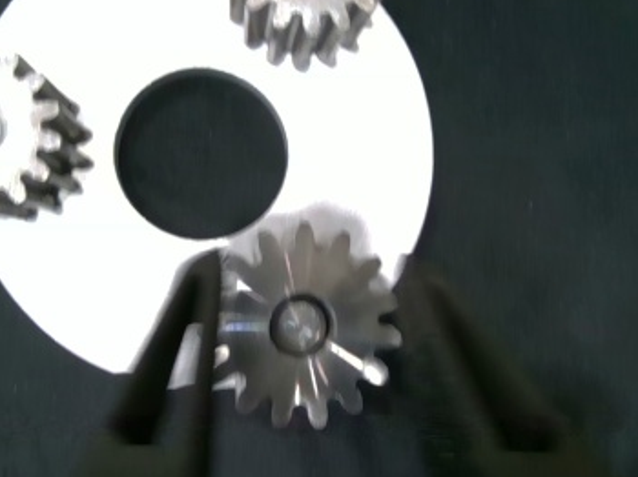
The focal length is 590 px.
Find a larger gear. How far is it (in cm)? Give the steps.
Position in the image: (305, 326)
Edge pixels: (303, 407), (318, 242)
Size in pixels = sqrt((318 - 303)**2 + (407 - 242)**2) = 166 px
True size ~ 3.6 cm
Distance from the camera = focal length * true size / size in pixels = 590 * 3.6 / 166 = 12.8 cm
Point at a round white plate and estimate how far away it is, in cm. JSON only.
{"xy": [81, 299], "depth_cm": 17.0}
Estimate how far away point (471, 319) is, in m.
0.10
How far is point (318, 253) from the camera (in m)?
0.13
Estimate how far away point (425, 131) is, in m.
0.17
